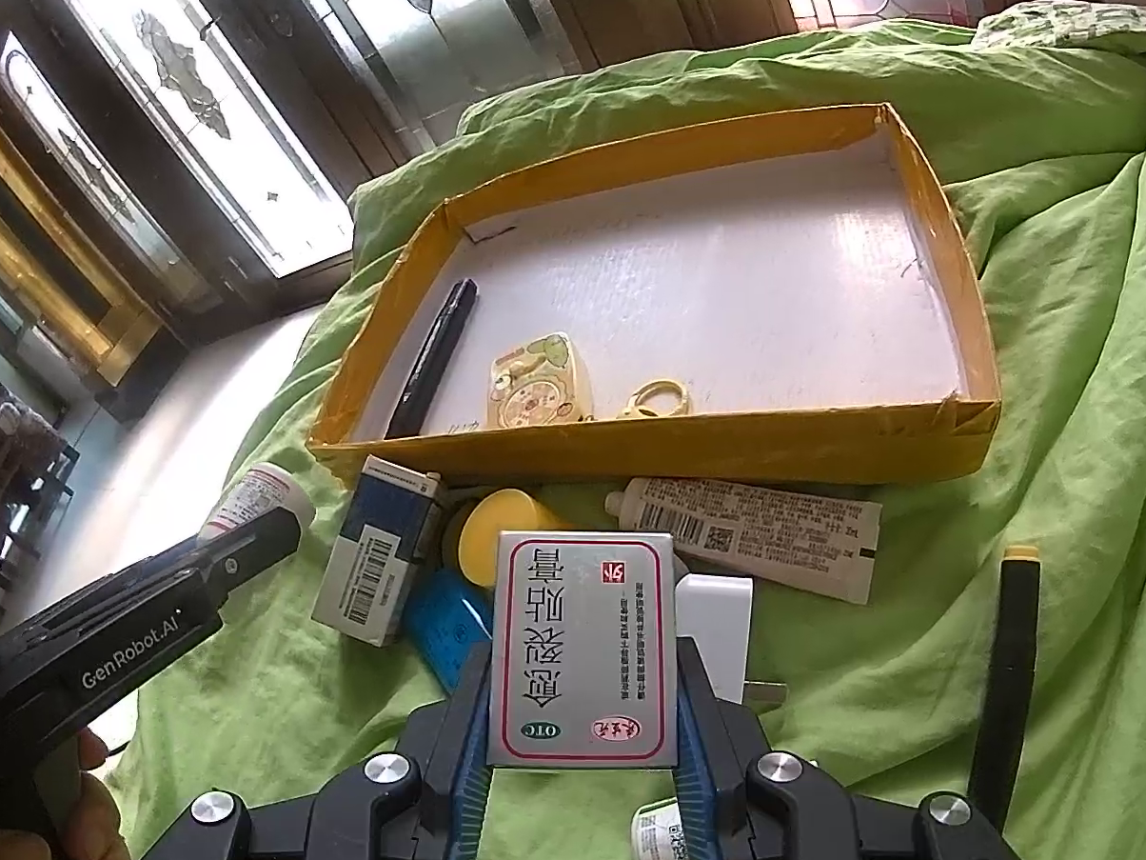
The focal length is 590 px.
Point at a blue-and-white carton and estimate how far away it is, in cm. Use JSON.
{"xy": [379, 561], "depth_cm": 23.5}
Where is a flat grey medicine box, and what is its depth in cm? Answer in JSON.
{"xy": [585, 647], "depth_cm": 10.3}
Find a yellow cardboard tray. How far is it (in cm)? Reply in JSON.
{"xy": [665, 448], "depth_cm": 20.5}
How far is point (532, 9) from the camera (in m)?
0.80
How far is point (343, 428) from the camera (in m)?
0.31
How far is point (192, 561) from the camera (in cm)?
15.0
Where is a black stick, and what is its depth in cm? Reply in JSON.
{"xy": [1008, 667], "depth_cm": 12.7}
